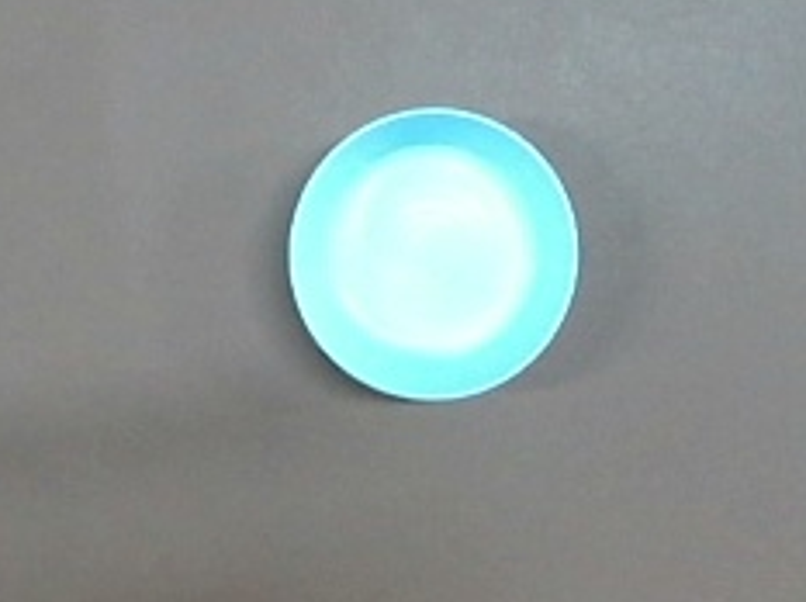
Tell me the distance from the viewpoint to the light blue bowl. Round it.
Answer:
Maybe 0.59 metres.
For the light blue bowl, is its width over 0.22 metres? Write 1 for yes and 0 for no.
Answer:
0
